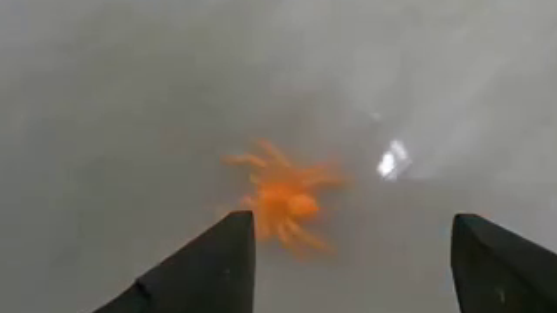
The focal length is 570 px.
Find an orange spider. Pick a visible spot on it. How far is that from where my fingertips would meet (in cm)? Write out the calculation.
Where the fingertips would meet: at (356, 237), depth: about 11.0 cm
Orange spider: at (286, 195), depth: about 14.7 cm
Forward = object depth - fingertip depth = 14.7 - 11.0 = 3.7 cm
Right of the fingertips: about -1.5 cm
Down from the fingertips: about -0.4 cm
Distance = sqrt(forward^2 + right^2 + down^2) = sqrt(3.7^2 + (-1.5)^2 + (-0.4)^2) = 4.0 cm
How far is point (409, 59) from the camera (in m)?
0.151
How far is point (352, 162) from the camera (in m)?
0.150
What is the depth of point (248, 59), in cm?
14.7
